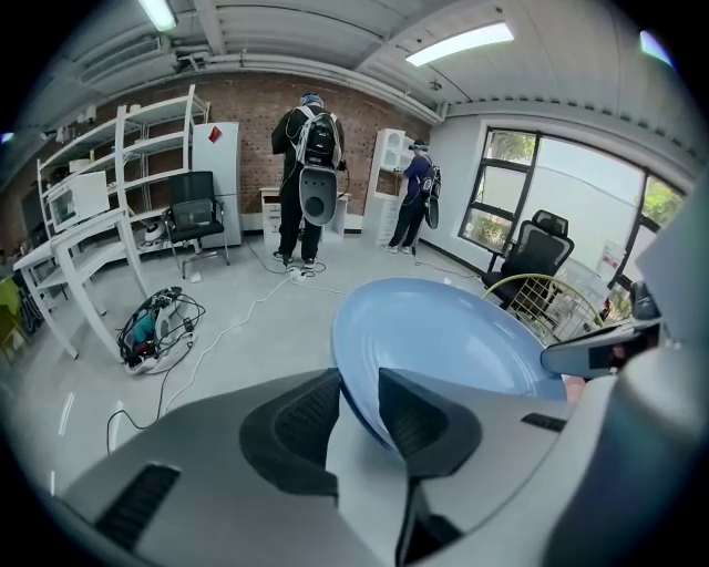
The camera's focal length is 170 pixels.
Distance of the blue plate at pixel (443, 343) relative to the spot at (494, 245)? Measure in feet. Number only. 10.5
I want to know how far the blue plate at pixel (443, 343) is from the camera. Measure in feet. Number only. 0.5
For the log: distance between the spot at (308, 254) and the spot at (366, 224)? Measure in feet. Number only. 5.4
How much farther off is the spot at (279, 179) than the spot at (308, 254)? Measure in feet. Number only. 1.6
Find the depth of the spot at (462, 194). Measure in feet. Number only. 7.9
